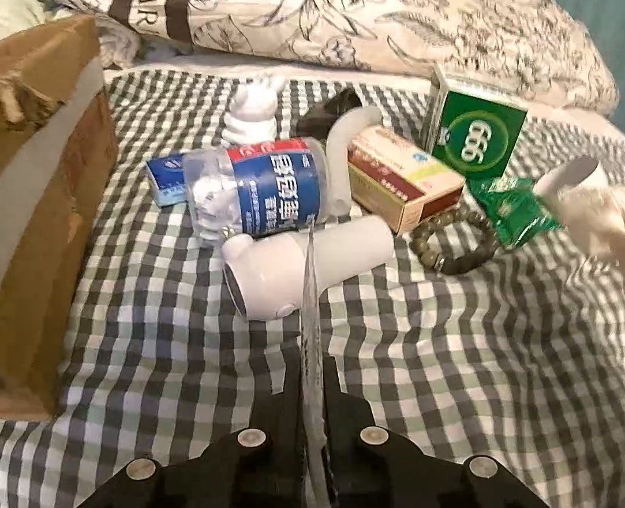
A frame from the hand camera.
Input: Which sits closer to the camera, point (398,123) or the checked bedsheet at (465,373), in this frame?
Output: checked bedsheet at (465,373)
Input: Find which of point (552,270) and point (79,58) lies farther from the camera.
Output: point (552,270)
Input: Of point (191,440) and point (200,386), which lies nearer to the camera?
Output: point (191,440)
